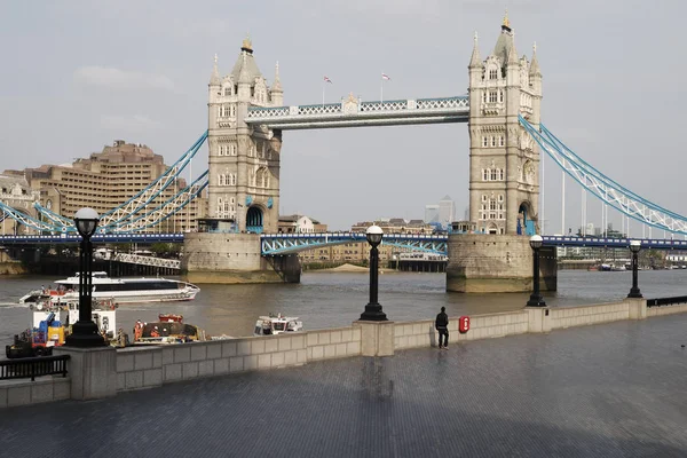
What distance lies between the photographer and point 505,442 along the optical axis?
14.2 m

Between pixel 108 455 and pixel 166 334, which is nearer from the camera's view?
pixel 108 455

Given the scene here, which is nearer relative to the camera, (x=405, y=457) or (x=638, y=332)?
(x=405, y=457)

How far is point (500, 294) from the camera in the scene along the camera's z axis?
79312 mm

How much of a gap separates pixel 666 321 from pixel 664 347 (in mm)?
9604

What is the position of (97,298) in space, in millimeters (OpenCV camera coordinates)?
(-15801, 4457, 62594)

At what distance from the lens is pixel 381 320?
2333cm

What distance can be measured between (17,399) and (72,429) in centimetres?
194

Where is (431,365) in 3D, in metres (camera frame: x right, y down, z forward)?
(1.95, 3.04, 21.64)

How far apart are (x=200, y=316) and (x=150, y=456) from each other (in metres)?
43.7

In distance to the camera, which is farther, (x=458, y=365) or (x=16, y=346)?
(x=16, y=346)

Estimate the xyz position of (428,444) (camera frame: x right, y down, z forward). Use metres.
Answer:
(1.22, 3.09, 13.95)

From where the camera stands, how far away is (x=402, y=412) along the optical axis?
53.0ft

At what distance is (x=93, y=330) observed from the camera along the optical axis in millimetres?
17047

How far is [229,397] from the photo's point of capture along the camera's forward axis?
17.2 metres

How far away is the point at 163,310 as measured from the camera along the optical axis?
60.8 metres

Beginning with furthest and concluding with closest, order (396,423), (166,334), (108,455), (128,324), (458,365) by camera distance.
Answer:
(128,324) → (166,334) → (458,365) → (396,423) → (108,455)

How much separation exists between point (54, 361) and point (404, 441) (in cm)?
640

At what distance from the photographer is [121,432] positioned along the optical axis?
1431 centimetres

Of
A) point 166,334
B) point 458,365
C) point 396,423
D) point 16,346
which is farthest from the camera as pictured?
point 166,334

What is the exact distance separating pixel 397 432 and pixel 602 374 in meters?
8.16

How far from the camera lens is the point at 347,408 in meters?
16.4

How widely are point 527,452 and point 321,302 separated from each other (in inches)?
2216
